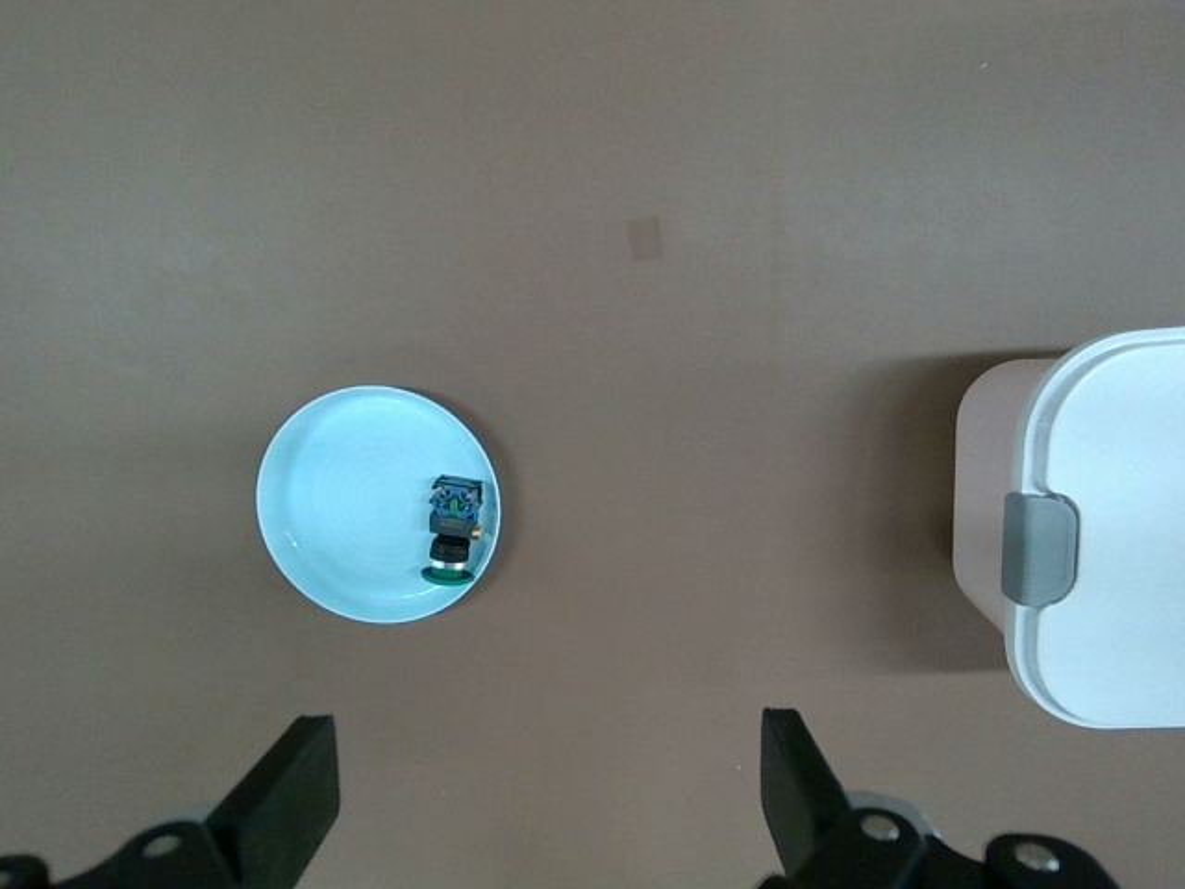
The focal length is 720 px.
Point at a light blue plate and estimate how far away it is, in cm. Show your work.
Position in the image: (352, 467)
Opposite edges: (377, 388), (377, 621)
Apparent span = 621 - 388 = 233 px
True span ≈ 18.1 cm
Distance from the camera = focal length × true span / apparent span = 720 × 18.1 / 233 = 55.9 cm
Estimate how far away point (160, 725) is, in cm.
59.4
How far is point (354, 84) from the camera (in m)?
0.504
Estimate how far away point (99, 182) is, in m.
0.517
